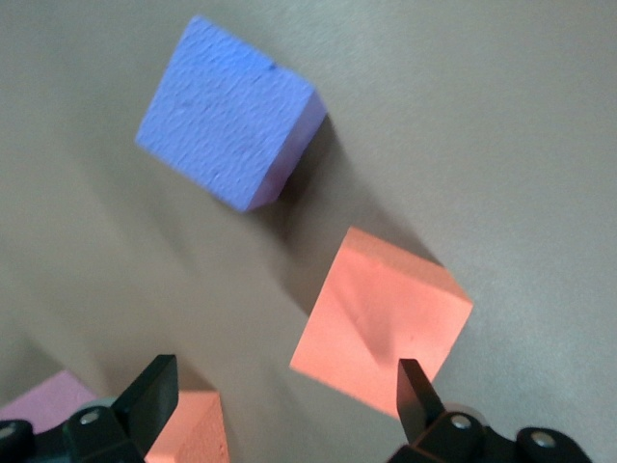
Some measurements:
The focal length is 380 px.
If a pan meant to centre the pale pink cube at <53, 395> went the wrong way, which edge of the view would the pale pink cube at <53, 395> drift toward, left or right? left
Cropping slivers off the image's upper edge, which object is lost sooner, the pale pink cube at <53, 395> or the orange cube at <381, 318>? the orange cube
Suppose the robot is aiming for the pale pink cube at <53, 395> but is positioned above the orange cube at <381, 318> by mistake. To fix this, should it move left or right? left
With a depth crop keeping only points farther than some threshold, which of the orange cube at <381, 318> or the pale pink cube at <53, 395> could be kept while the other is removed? the pale pink cube
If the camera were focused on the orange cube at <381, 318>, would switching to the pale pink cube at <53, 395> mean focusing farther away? yes
